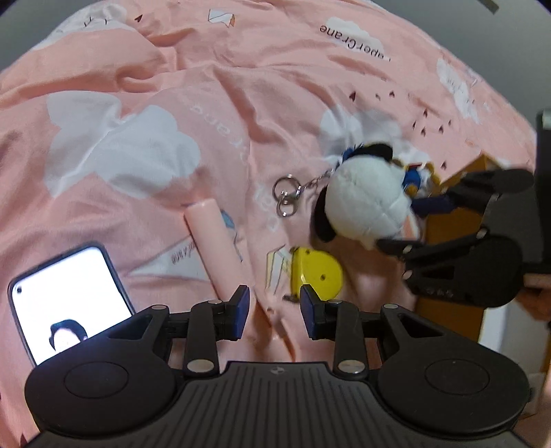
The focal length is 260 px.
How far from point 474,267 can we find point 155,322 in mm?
174

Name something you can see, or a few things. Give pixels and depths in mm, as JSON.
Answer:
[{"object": "white plush ball", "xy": [364, 203], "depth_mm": 224}, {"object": "phone", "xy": [69, 296], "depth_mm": 102}, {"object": "bear toy", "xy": [411, 177], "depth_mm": 284}]

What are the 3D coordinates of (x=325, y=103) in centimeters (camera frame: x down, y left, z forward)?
(-16.4, -6.4, 30.6)

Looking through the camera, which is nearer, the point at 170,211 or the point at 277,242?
the point at 170,211

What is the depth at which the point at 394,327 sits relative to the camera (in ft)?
0.249

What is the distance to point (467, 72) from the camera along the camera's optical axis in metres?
0.696

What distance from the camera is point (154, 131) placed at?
17.5cm

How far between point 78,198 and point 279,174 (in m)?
0.193

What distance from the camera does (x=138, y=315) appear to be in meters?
0.084

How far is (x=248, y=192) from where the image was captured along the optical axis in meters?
0.254

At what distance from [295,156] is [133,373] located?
25.5 centimetres

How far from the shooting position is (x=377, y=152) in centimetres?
24.7

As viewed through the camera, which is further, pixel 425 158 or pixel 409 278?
pixel 425 158

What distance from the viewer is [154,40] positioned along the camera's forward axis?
262 millimetres

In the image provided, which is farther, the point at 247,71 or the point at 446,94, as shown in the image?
the point at 446,94

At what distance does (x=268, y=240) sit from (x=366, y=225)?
0.313 feet

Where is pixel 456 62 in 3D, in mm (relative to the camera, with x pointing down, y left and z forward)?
(-675, -737, 687)

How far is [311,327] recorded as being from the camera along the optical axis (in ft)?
0.337
